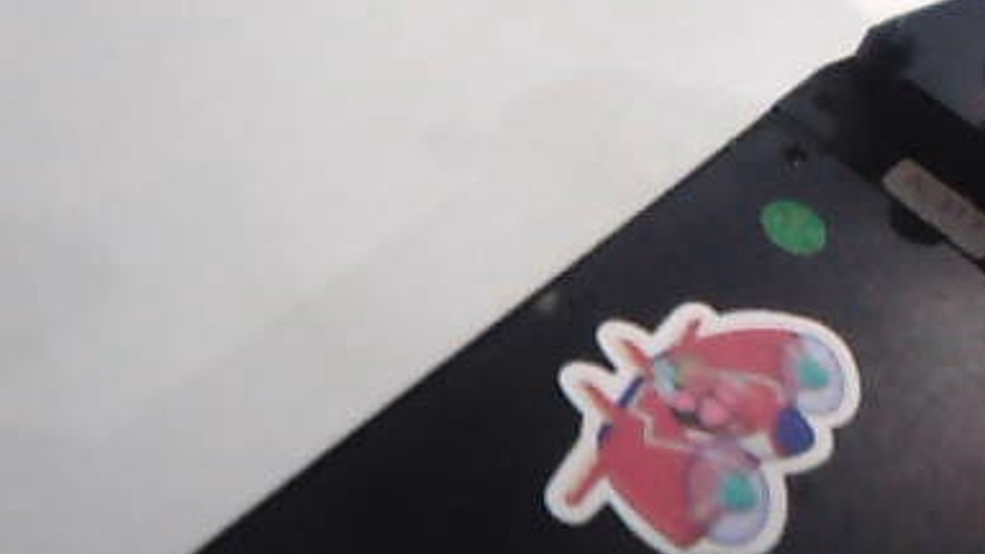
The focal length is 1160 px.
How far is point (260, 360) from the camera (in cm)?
16.8
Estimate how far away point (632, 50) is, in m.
0.228
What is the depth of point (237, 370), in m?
0.166
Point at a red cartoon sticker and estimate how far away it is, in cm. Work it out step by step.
Location: (709, 406)
Edge pixels: (583, 419), (833, 448)
Size in pixels = sqrt((833 - 583)^2 + (448 - 419)^2) = 252 px
Real size ≈ 3.5 cm
Distance from the camera = focal length * real size / size in pixels = 1160 * 3.5 / 252 = 16.1 cm
